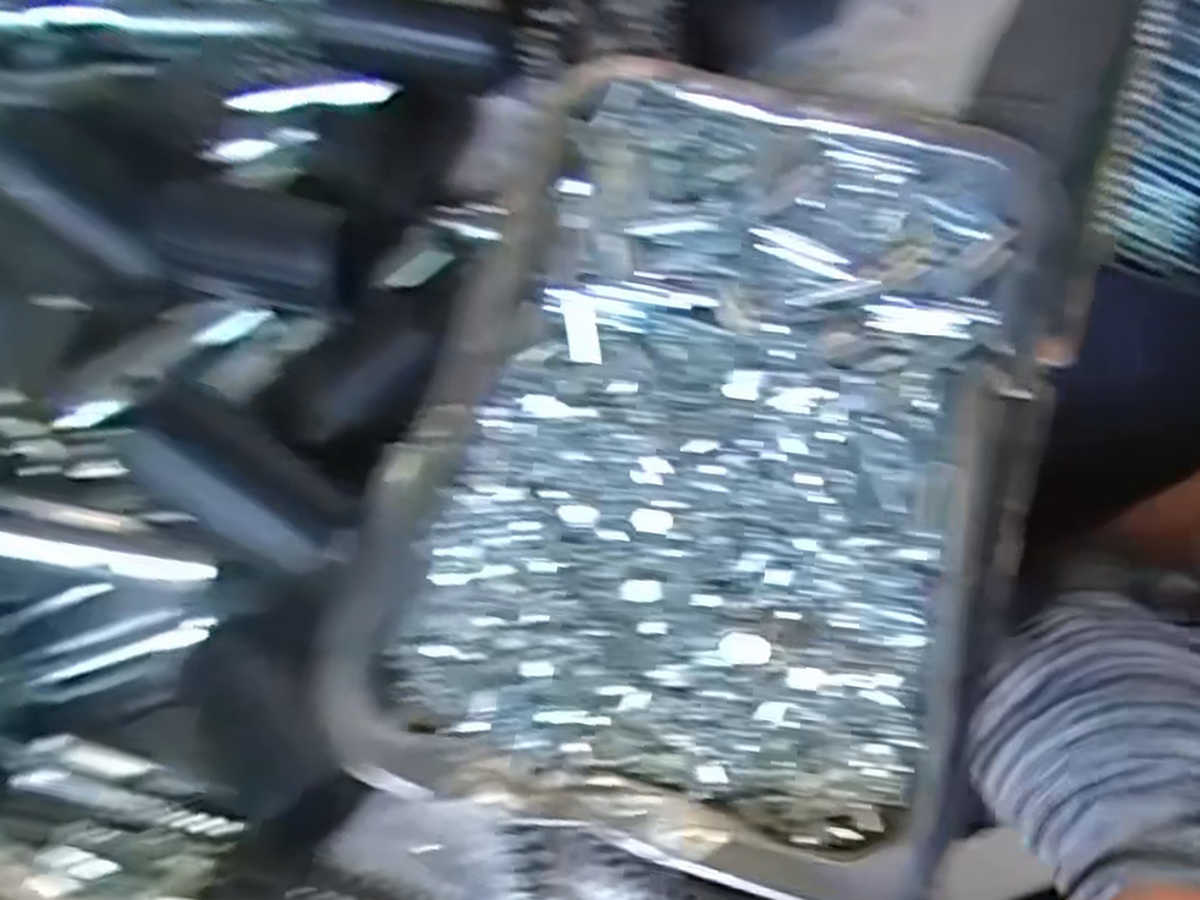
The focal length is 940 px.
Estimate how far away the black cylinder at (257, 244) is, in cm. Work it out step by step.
Edge pixels: (147, 222), (344, 262)
Physical size: about 6.5 cm
Size in the image = sqrt((344 - 147)^2 + (262 - 222)^2) = 201 px
Distance from the camera = focal length * physical size / size in the image = 940 * 6.5 / 201 = 30.4 cm
